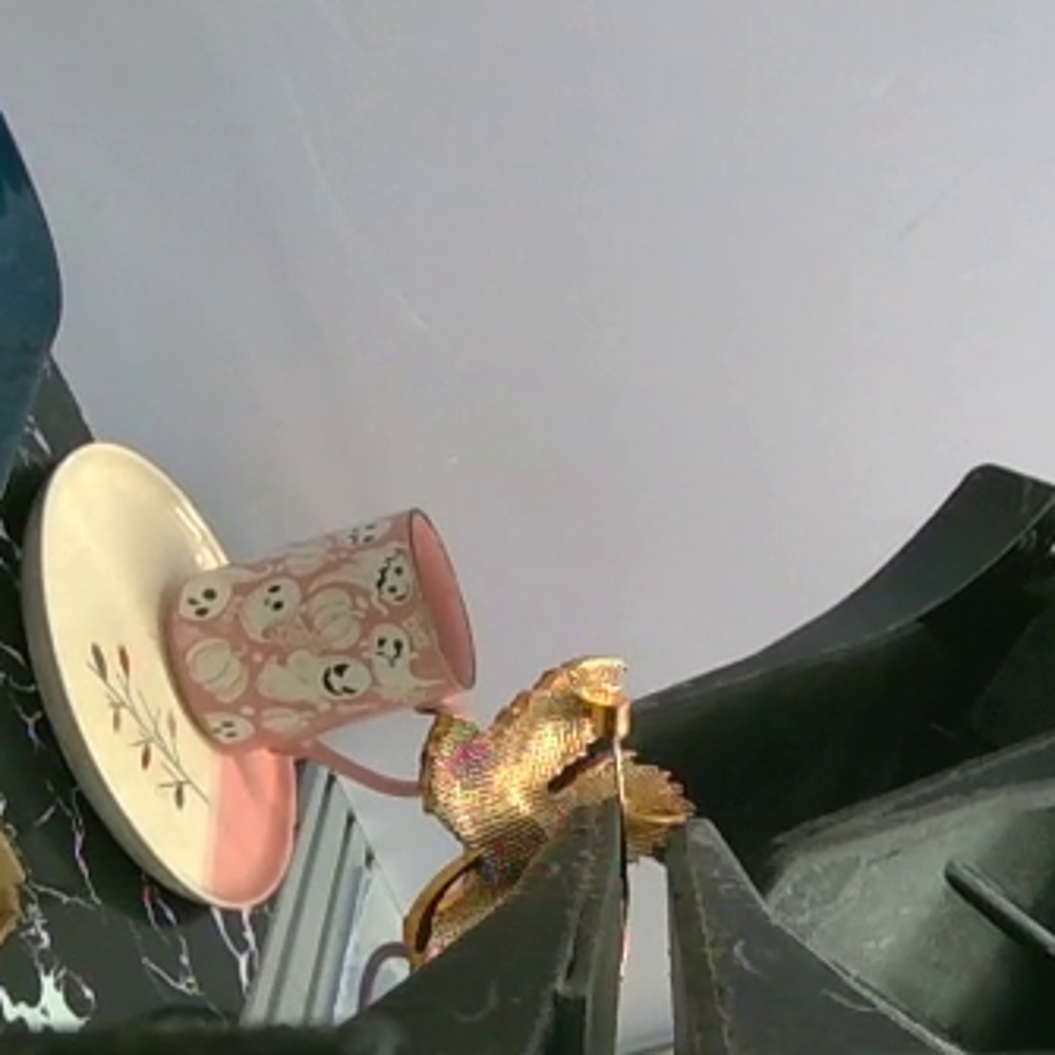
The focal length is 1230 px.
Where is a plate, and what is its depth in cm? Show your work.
Position in the image: (199, 810)
Edges: (77, 451), (223, 904)
Span in pixels = sqrt((223 - 77)^2 + (904 - 451)^2) = 476 px
Real span ≈ 19.7 cm
Depth = focal length * real span / span in pixels = 1230 * 19.7 / 476 = 50.9 cm
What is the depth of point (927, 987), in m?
0.175
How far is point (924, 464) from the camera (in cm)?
67.7
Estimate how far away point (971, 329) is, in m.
0.643
